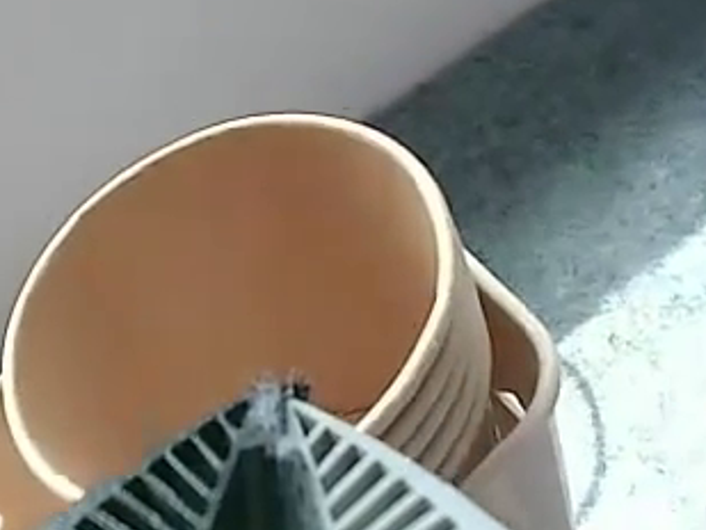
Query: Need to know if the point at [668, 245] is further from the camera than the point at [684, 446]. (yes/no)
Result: yes
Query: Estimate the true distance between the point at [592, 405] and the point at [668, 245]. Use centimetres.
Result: approx. 7.1 centimeters
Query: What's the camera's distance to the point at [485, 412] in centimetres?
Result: approx. 16.0 centimeters
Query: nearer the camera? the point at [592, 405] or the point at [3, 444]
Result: the point at [3, 444]
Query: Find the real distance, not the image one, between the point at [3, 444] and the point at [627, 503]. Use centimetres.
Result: approx. 19.2 centimeters
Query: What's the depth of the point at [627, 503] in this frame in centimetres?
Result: approx. 31.4 centimeters
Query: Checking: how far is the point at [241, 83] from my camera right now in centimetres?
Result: approx. 41.8 centimeters
